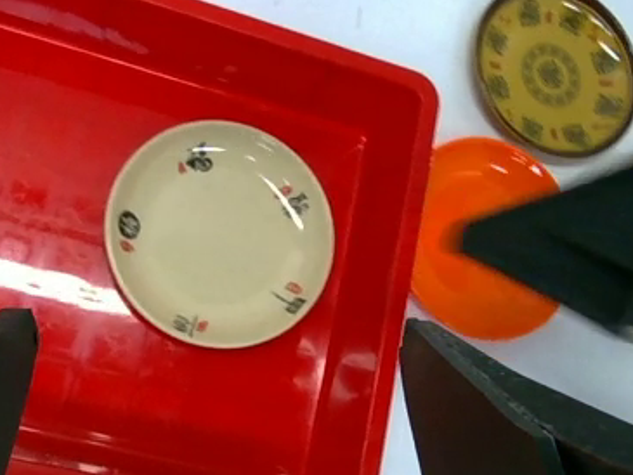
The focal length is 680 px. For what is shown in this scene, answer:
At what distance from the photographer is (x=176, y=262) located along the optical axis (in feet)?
1.42

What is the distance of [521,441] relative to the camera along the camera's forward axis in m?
0.09

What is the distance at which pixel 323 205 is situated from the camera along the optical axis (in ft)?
1.51

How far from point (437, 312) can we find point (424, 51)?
20.2 cm

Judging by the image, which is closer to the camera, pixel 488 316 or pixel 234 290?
pixel 234 290

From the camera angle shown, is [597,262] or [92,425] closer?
[597,262]

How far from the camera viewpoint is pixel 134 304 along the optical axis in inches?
16.00

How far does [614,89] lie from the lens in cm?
58.5

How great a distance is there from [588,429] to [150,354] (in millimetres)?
368

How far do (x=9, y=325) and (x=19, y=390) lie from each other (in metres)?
0.02

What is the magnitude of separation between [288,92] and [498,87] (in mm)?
182

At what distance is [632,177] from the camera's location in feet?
0.83

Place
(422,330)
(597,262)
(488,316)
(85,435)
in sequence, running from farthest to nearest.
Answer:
(488,316), (85,435), (597,262), (422,330)

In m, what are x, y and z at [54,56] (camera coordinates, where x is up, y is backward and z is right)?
(0.121, -0.439, -0.174)

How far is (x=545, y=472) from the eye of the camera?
80 millimetres

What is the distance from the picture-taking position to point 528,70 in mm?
565

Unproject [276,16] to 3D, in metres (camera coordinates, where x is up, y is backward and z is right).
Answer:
(0.163, -0.504, -0.030)

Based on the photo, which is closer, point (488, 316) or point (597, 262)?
point (597, 262)

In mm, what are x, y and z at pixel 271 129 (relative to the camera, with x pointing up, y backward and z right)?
(76, -481, -33)

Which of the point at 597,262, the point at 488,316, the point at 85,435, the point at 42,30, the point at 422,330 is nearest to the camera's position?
the point at 422,330

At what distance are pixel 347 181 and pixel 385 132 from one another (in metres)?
0.04

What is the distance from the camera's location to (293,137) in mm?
485

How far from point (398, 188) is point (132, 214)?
0.17 meters
